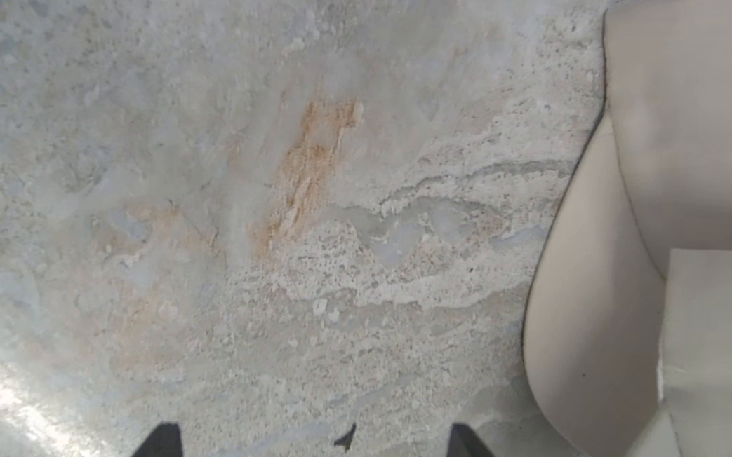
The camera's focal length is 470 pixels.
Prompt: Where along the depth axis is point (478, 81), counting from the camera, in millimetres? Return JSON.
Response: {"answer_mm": 175}

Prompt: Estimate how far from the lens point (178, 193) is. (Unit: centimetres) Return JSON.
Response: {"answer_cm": 13.3}

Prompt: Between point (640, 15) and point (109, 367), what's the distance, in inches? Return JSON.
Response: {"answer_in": 8.7}

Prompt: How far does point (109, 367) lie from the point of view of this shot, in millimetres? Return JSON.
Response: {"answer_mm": 140}

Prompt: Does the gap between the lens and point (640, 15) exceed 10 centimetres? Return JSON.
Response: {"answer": true}

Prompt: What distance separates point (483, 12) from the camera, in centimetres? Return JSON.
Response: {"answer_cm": 16.6}

